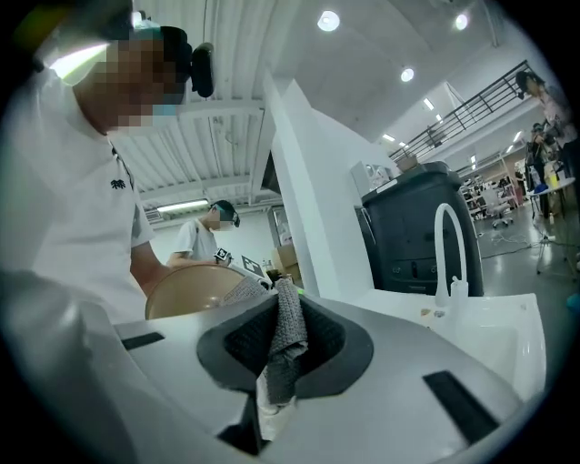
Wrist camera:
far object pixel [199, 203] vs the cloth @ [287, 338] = pixel [199, 203]
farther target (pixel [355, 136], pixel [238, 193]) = pixel [238, 193]
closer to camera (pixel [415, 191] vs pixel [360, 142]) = pixel [415, 191]
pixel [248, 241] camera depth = 3.6 meters
